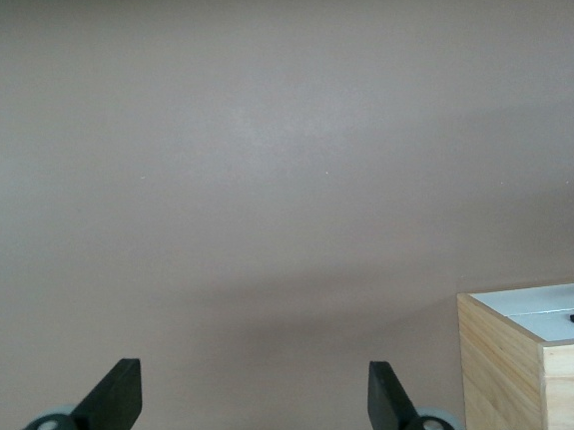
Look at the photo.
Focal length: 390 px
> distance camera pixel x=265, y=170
about 57.3 cm
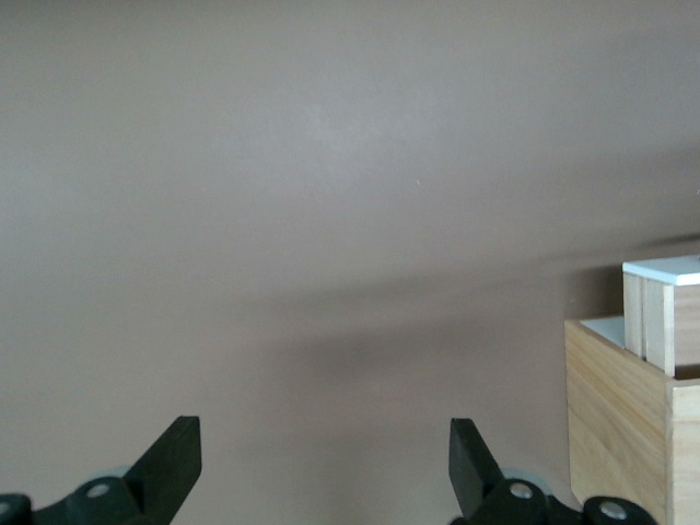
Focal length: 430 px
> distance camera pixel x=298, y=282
about 56.5 cm
